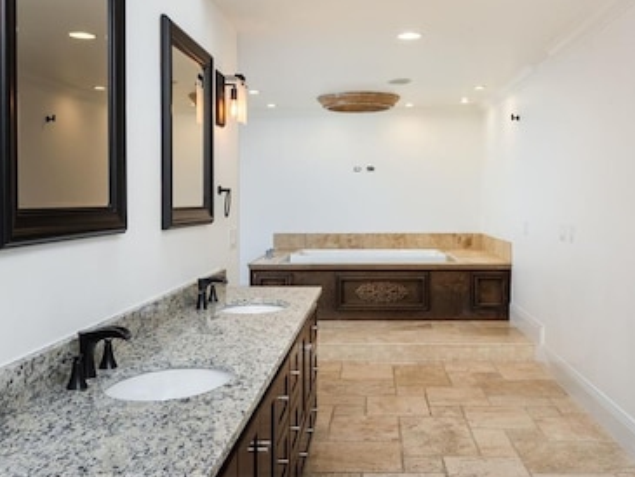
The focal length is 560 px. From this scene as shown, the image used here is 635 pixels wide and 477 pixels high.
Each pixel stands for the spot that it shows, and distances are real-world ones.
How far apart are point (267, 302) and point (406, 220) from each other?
4.48 m

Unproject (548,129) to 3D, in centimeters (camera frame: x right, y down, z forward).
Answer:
(180, -84, 414)

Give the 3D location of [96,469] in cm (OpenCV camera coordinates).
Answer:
(-40, 42, 108)

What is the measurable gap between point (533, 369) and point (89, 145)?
12.4 ft

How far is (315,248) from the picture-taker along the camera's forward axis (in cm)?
722

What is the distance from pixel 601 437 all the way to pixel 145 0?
3.20 metres

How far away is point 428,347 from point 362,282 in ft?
4.05

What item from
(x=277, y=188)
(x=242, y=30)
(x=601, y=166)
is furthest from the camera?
(x=277, y=188)

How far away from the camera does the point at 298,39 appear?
12.9 ft

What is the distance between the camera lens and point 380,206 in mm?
7085

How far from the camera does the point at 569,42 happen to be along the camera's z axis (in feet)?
11.9

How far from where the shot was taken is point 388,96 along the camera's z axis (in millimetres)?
5806

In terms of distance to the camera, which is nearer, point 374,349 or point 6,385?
point 6,385

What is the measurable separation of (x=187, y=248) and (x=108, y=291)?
0.81 metres

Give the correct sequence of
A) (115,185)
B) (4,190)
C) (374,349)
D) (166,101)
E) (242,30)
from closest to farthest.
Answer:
(4,190) < (115,185) < (166,101) < (242,30) < (374,349)

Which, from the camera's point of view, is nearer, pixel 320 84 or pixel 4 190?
pixel 4 190

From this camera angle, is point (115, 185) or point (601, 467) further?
point (601, 467)

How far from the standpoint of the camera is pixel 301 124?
721 centimetres

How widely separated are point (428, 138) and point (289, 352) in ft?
17.4

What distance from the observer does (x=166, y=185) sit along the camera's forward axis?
2426 mm

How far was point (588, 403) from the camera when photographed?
11.2ft

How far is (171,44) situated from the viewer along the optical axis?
2452mm

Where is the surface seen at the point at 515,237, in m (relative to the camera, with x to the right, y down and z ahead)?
(1.94, -0.01, 5.25)
